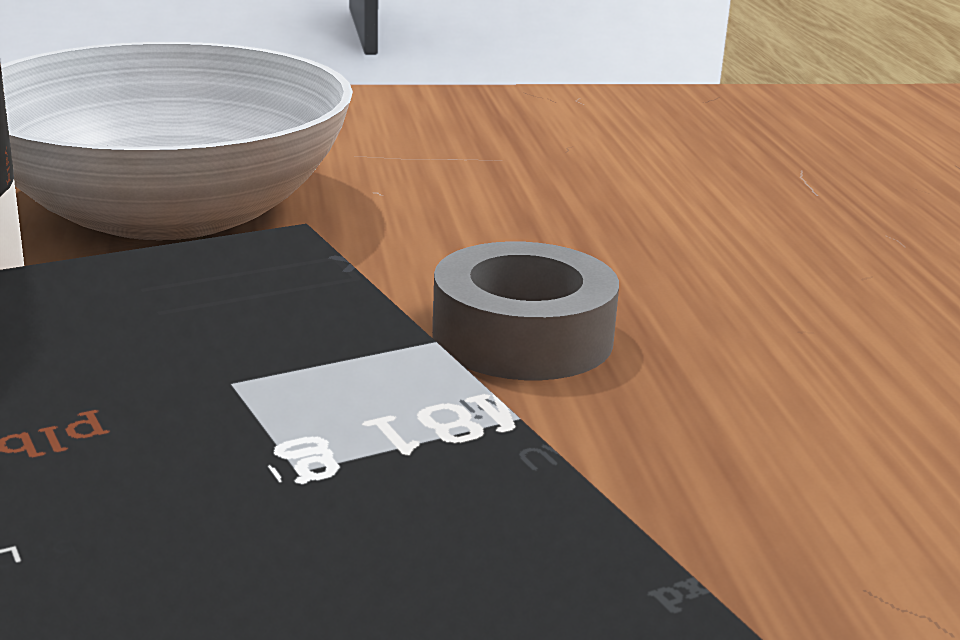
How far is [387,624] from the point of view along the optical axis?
20.8 cm

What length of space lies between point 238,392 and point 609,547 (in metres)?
0.089

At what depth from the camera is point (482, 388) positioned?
279 millimetres

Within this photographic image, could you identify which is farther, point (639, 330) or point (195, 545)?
point (639, 330)

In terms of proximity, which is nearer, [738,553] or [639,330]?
[738,553]

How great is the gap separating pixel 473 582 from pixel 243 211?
0.736 ft

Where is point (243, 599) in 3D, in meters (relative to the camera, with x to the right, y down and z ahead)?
(-0.039, 0.046, 0.212)

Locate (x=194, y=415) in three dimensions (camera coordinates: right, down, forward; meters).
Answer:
(-0.058, 0.019, 0.264)

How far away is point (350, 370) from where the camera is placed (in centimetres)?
28.4

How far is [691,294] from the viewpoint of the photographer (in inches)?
16.05

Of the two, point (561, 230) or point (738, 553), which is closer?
point (738, 553)

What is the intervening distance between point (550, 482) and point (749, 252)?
21.6cm

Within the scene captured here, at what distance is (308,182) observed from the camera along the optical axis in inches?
19.03

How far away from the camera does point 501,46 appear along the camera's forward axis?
329.2 cm

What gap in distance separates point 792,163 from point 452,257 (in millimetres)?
208

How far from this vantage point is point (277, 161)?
1.317 feet

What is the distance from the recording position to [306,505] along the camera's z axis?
237mm
